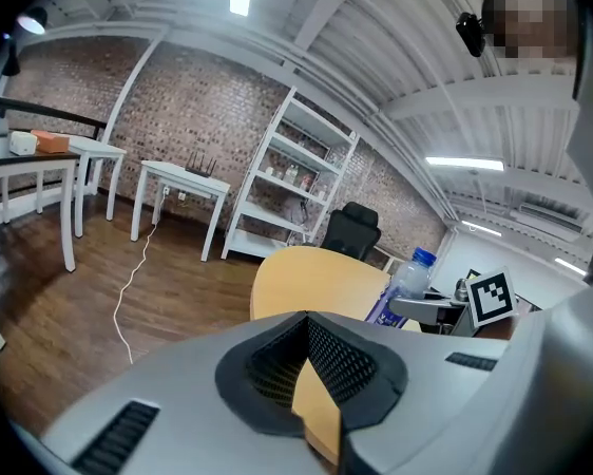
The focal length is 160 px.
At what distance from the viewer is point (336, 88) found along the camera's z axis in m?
1.50

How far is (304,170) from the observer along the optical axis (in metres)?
2.10

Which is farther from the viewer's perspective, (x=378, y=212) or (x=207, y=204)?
(x=378, y=212)

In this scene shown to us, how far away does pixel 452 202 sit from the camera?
3034 mm

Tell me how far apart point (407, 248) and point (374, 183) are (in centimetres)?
225.2

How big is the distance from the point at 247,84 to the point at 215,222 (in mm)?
1787

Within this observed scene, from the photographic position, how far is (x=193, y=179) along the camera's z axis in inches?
44.46

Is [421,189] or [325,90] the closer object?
[325,90]

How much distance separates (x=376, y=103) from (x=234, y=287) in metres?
3.11

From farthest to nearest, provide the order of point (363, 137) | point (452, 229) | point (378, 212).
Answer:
point (452, 229) > point (378, 212) > point (363, 137)

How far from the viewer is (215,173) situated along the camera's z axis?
179.9 centimetres

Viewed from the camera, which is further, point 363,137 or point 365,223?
point 363,137

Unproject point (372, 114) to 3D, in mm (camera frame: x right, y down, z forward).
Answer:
(1037, -1691, 1704)

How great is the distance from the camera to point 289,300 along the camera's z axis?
0.35 meters

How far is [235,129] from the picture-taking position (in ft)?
5.50

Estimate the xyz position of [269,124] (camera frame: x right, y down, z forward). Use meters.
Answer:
(-0.361, -1.448, 1.764)

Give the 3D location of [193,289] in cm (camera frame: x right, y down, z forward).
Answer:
(-79.8, 41.0, 110.8)

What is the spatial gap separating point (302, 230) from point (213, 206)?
1180 millimetres

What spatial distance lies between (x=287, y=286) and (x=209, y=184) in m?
1.24

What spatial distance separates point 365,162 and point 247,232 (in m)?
2.22

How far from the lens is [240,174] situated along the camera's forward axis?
1.90m

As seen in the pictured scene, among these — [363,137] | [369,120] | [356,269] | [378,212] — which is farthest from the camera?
[378,212]

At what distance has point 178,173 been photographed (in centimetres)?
108.8
